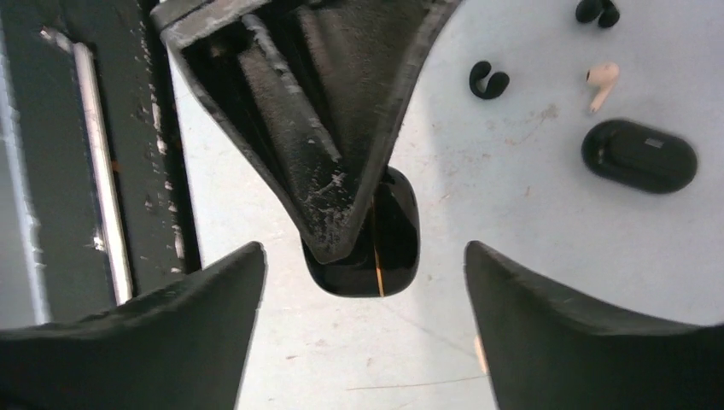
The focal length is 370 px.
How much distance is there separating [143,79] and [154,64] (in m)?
0.01

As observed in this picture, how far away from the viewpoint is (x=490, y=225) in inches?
10.05

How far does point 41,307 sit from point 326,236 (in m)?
0.30

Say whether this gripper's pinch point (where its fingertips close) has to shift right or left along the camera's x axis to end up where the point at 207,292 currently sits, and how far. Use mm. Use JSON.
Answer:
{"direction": "left", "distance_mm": 41}

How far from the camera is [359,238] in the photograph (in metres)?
0.13

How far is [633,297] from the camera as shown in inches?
9.71

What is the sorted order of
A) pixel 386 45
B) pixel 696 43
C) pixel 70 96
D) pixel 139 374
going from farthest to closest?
pixel 70 96 → pixel 696 43 → pixel 386 45 → pixel 139 374

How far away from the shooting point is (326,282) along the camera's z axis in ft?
0.45

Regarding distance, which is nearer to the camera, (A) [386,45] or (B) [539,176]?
(A) [386,45]

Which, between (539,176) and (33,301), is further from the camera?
(33,301)

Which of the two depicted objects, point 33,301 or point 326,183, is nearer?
point 326,183

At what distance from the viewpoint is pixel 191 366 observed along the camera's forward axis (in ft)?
0.29

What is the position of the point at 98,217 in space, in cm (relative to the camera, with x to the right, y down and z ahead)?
(-20.5, 0.9, 28.0)

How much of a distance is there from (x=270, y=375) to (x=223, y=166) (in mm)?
160

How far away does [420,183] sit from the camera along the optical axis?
26.0cm

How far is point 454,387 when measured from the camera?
0.26 m

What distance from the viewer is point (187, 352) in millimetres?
86

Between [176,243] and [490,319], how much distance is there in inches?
9.57

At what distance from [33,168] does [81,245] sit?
7.3 centimetres

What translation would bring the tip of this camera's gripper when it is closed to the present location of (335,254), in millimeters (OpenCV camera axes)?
(-9, -2, -27)

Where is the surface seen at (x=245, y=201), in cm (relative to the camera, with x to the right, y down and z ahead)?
(-8.9, -0.3, 27.3)

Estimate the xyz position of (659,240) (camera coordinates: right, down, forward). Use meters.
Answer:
(0.198, 0.023, 0.245)

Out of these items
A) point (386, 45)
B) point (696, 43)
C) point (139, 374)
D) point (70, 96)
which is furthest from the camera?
point (70, 96)

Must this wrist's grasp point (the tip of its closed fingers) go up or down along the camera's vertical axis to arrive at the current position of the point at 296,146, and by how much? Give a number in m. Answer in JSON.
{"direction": "up", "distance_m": 0.035}

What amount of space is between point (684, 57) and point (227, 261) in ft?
1.01

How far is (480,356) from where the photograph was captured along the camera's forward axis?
25.5 cm

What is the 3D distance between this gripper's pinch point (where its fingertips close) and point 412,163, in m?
0.12
